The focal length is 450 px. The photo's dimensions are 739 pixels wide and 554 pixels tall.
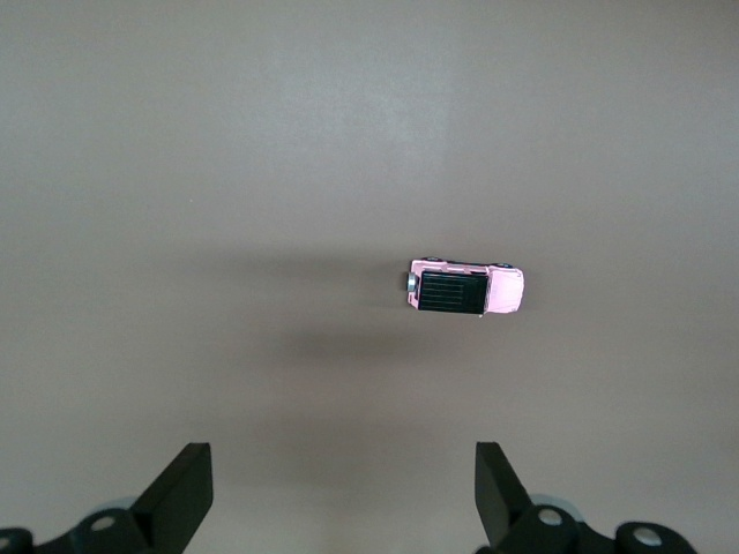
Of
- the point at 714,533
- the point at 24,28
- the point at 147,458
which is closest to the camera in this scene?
the point at 24,28

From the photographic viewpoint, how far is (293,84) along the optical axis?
1.496ft

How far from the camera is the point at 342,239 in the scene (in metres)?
0.495

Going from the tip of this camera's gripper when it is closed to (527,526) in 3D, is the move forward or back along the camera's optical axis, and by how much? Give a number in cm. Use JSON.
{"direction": "back", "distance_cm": 6.3}

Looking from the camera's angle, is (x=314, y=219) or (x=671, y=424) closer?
(x=314, y=219)

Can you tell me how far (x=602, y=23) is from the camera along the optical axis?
0.453 metres

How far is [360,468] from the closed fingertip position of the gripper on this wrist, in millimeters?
433

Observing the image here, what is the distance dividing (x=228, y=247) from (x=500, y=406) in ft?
1.229

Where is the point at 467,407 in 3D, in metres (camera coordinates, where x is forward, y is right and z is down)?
(0.548, 0.115, 0.155)

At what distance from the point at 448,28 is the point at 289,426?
478 millimetres

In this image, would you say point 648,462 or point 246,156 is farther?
point 648,462

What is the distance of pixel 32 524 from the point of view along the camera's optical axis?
56.2cm

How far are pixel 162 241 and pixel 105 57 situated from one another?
7.47 inches

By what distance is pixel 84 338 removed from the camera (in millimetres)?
511

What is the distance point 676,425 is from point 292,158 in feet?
1.877

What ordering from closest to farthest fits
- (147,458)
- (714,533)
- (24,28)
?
1. (24,28)
2. (147,458)
3. (714,533)

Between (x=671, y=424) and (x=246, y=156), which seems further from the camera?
(x=671, y=424)

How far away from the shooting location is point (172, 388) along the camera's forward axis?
0.528 m

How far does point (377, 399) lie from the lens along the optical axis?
541mm

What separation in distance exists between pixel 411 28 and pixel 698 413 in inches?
22.63

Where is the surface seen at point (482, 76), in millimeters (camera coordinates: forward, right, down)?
(461, 113, -213)

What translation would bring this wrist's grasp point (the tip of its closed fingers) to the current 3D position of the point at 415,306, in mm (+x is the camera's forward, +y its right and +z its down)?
(314, 55, -36)

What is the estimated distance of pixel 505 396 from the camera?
54.7 cm

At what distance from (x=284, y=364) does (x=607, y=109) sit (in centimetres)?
45.5

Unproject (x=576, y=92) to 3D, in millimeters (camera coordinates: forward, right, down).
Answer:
(467, 214, -199)

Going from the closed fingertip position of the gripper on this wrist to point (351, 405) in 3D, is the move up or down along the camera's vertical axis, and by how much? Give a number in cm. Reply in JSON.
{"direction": "down", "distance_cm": 8.8}

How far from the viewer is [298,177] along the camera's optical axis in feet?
1.567
